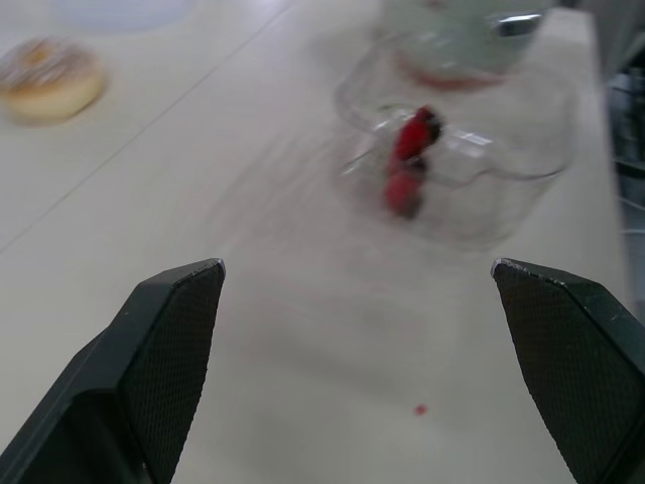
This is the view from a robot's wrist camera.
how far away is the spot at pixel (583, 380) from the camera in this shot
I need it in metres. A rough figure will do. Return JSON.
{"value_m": 0.07}
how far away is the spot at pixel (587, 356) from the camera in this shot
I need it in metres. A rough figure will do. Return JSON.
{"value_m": 0.07}
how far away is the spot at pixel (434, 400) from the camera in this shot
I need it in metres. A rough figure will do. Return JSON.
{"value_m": 0.21}
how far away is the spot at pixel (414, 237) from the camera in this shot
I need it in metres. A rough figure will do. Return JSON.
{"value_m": 0.28}
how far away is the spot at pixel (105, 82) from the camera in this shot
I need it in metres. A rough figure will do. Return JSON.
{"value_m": 0.38}
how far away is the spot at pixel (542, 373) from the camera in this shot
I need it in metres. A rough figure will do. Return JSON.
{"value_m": 0.08}
